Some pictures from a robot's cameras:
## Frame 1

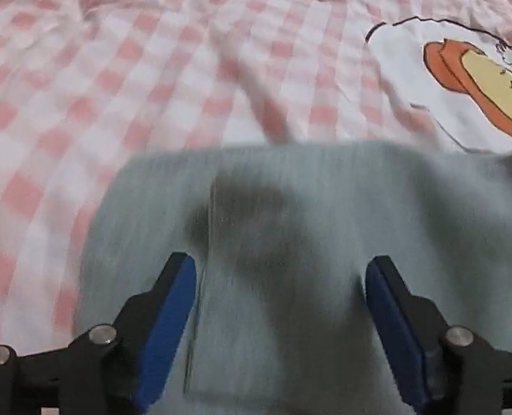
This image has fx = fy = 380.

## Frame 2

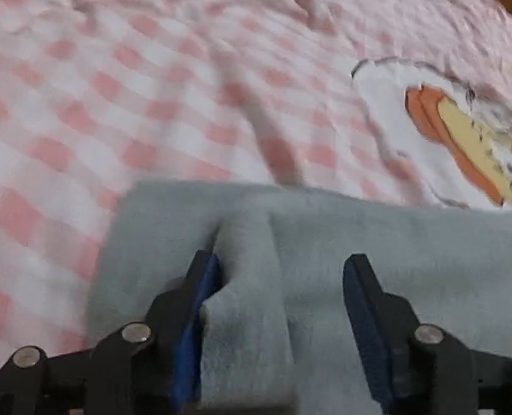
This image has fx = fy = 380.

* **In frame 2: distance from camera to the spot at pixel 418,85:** 0.37 meters
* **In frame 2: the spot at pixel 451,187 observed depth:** 0.26 meters
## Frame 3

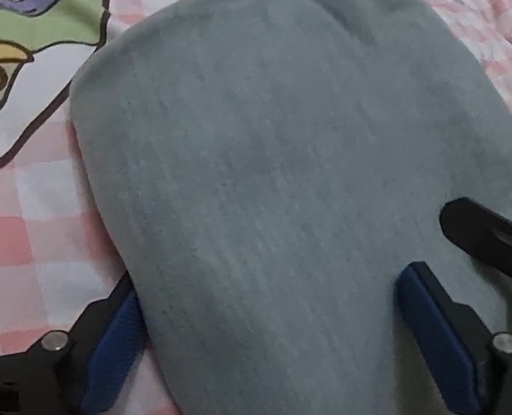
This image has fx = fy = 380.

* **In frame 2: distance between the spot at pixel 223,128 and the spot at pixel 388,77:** 0.25 meters
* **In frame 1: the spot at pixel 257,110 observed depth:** 0.20 meters
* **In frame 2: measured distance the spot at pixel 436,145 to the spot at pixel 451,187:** 0.05 meters
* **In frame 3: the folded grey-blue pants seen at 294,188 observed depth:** 0.11 meters
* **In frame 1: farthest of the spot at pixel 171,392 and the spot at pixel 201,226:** the spot at pixel 201,226
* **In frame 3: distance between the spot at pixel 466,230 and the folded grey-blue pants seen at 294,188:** 0.07 meters
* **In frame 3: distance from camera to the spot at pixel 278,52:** 0.12 meters
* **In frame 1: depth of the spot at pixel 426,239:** 0.14 meters
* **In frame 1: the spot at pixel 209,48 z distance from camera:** 0.24 meters
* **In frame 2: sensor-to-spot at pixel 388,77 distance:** 0.36 meters
